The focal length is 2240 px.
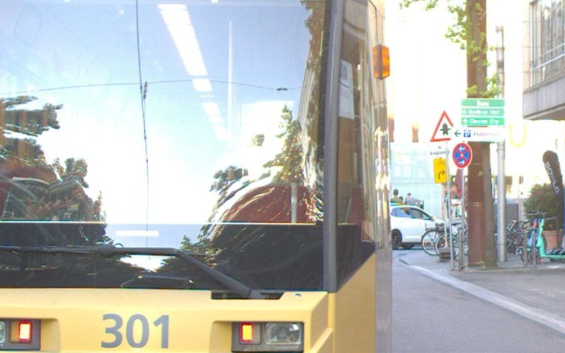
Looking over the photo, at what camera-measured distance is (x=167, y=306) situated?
10028 mm

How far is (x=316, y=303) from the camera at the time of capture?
10.2m

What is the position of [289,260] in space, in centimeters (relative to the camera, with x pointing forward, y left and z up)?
(1025, -3, -38)

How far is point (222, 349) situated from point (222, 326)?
0.10 meters

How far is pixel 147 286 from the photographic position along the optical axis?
10.1 m

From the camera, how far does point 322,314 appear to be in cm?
1009

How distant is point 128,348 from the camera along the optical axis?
9.92 meters

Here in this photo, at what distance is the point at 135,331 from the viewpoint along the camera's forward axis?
391 inches

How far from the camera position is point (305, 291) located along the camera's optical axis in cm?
1019

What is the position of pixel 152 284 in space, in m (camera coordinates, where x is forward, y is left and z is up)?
(10.09, 0.59, -0.48)

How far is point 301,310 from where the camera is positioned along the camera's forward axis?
1013 centimetres

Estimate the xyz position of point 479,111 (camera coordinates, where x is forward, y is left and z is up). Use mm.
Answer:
(49650, -4355, 1427)

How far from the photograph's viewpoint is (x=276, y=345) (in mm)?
10072

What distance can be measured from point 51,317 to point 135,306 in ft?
1.23

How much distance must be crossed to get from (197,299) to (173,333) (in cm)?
28
